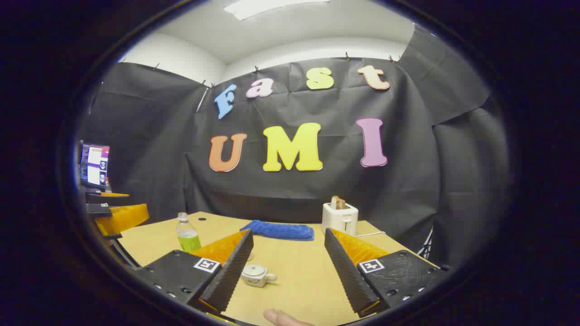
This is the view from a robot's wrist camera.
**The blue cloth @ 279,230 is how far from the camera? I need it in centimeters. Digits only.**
63.6

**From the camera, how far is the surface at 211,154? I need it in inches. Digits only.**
36.8

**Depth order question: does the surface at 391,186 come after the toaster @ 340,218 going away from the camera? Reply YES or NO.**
YES

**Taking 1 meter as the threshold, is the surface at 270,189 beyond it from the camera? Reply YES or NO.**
NO

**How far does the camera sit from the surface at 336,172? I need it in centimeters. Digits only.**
72.8

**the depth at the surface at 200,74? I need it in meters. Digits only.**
1.233

